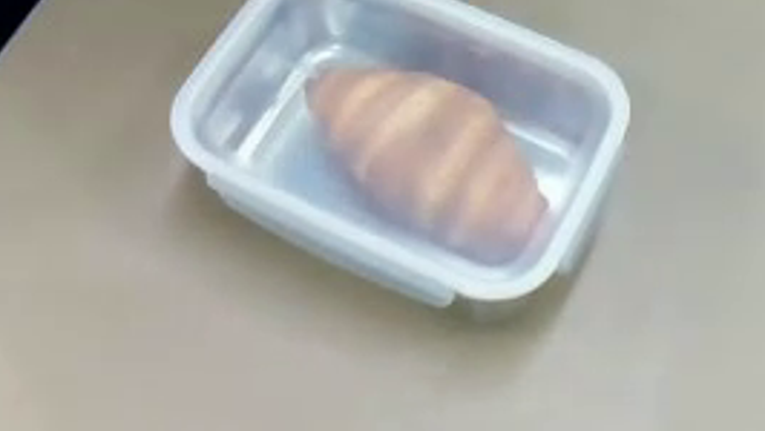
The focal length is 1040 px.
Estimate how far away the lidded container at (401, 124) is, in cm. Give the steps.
Actual size ≈ 19.8 cm
Opposite edges: (208, 51), (594, 216)
Size in pixels = √((594 - 208)² + (216 - 51)²) = 420 px
Depth = focal length × actual size / size in pixels = 1040 × 19.8 / 420 = 49.0 cm
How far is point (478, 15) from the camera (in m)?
0.497
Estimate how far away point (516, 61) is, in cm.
49.6
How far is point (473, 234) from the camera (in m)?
0.458
